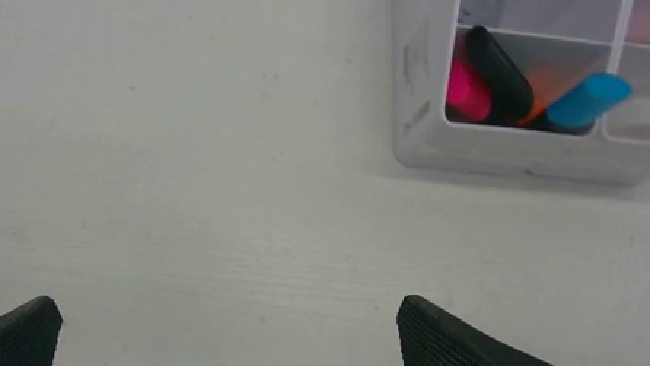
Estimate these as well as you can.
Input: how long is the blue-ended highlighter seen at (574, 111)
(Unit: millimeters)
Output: 44 millimeters.
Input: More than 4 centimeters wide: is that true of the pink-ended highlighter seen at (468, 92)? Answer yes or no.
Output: no
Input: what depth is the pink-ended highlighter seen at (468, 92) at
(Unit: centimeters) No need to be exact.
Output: Depth: 31 centimeters.
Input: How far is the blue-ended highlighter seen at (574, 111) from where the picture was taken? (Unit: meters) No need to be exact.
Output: Depth: 0.30 meters.
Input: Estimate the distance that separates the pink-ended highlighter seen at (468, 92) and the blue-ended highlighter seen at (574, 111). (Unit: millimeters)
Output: Best guess: 56 millimeters.
